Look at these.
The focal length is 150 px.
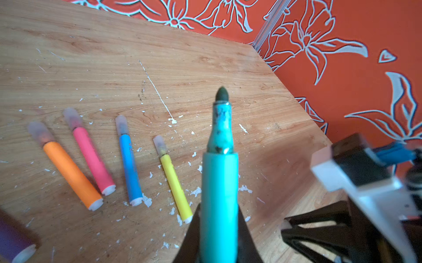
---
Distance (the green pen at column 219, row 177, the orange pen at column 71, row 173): 21.6cm
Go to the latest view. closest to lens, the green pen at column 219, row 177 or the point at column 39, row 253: the green pen at column 219, row 177
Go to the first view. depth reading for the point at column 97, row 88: 26.6cm
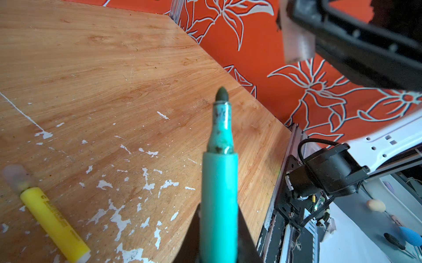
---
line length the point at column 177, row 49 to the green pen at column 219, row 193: 56.1cm
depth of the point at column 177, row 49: 52.3cm
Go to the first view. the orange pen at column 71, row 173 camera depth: 17.7cm
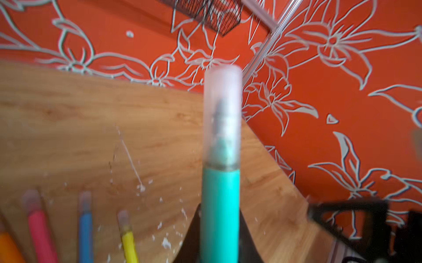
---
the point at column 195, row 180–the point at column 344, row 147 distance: 56.3cm
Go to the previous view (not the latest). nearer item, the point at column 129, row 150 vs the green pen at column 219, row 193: the green pen at column 219, row 193
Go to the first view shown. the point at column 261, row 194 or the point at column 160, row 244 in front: the point at column 160, row 244
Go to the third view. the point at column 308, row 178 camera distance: 64.1cm
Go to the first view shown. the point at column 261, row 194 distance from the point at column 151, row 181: 20.5cm
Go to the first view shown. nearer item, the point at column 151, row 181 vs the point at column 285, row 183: the point at column 151, row 181
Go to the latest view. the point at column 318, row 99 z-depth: 60.6cm
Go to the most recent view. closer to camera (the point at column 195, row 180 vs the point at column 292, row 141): the point at column 195, row 180
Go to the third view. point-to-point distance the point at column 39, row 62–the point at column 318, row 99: 91.2cm
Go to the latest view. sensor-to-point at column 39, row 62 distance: 38.7cm
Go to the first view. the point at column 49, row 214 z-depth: 16.1cm
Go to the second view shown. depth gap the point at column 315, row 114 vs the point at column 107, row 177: 36.6cm
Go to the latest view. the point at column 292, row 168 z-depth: 68.8cm
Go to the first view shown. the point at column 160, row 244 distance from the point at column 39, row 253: 11.3cm
